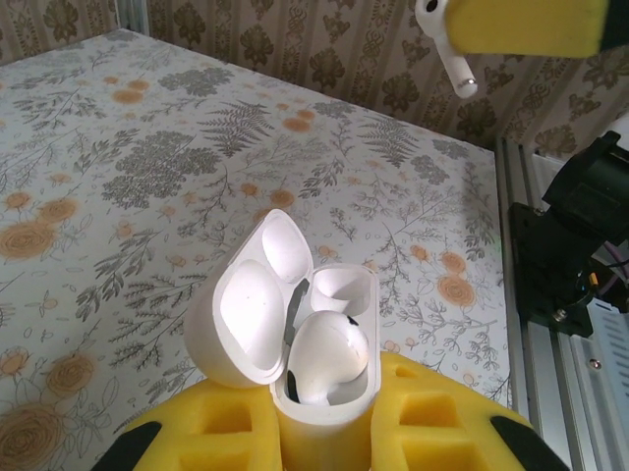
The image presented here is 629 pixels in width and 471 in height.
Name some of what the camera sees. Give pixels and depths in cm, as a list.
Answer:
- white charging case (324, 417): 6.6 cm

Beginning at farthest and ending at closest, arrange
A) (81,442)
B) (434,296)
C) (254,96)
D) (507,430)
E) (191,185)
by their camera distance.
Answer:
1. (254,96)
2. (191,185)
3. (434,296)
4. (81,442)
5. (507,430)

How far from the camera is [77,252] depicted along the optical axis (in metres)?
0.329

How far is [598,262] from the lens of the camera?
0.468 m

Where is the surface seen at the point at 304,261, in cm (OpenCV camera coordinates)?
(-0.4, 0.7, 10.9)

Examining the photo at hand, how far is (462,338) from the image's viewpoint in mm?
346

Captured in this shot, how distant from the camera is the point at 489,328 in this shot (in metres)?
0.361

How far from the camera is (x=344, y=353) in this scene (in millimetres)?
70

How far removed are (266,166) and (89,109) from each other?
9.61 inches

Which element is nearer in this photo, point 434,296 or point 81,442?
point 81,442

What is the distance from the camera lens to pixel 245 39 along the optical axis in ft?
2.341

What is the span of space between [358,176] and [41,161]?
0.360 metres

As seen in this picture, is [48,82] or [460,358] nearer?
[460,358]

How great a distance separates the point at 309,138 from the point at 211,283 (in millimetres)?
495

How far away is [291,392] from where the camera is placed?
2.81 inches

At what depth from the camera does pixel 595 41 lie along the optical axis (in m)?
0.099

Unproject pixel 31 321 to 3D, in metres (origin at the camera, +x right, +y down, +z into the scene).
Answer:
(-0.210, 0.063, 0.278)

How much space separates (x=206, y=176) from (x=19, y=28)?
0.418 m
